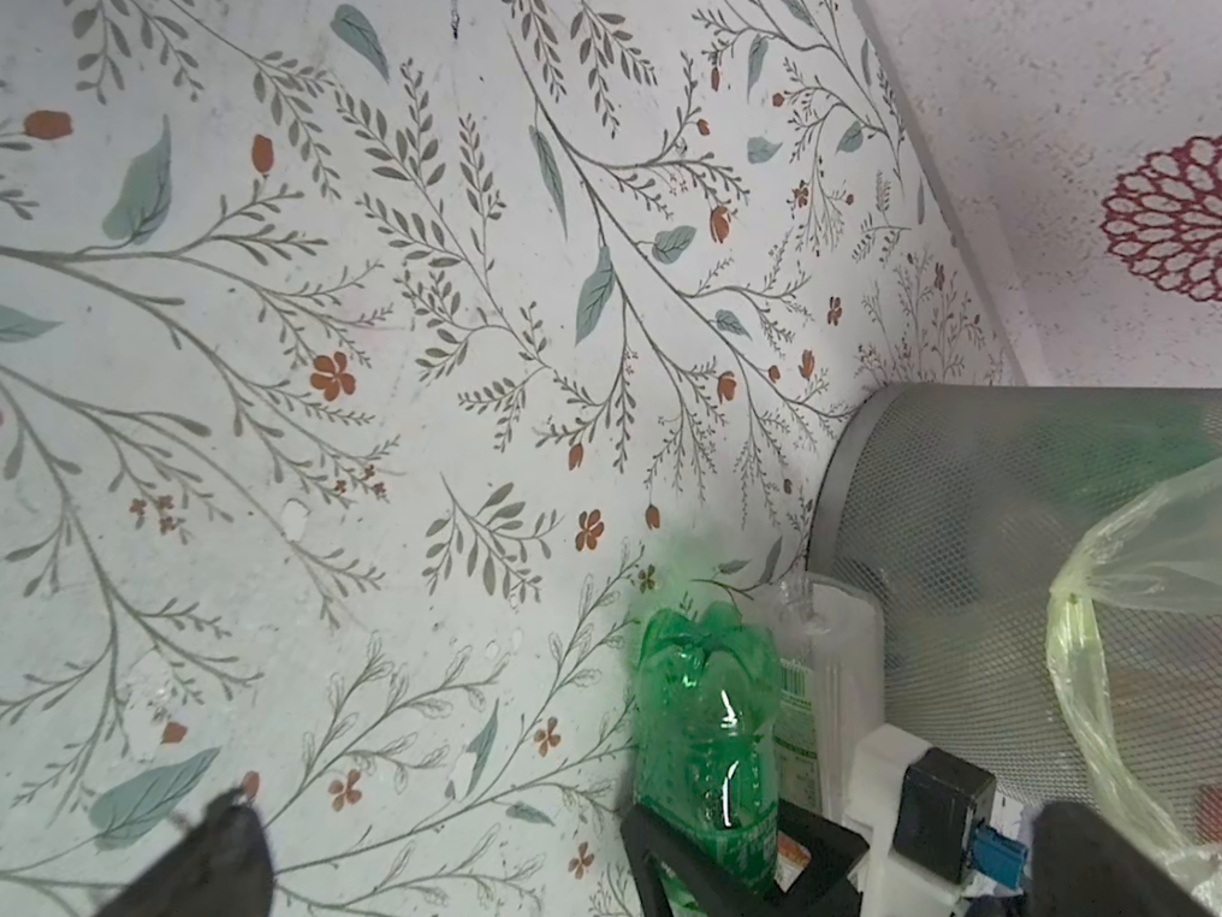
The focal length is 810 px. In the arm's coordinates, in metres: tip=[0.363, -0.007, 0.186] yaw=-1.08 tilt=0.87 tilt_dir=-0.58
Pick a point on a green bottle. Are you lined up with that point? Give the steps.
Green bottle: pixel (709, 672)
Spot straight below the gripper: (157, 547)
Error right in the picture ≈ 0.191 m
Error up in the picture ≈ -0.083 m
Picture right, in the arm's axes = (cos(yaw), sin(yaw)) = (cos(-1.08), sin(-1.08)) = (0.471, -0.882)
Picture up, in the arm's axes = (-sin(yaw), cos(yaw)) = (0.882, 0.471)
Move = error right * picture right + error up * picture up = 0.191 * (0.471, -0.882) + (-0.083) * (0.882, 0.471) = (0.017, -0.208) m
New position = tip + move = (0.363, -0.007) + (0.017, -0.208) = (0.380, -0.215) m
Distance to move = sqrt(0.017^2 + (-0.208)^2) = 0.209 m
Lined up (within 0.02 m)? 0.209 >= 0.02, so no
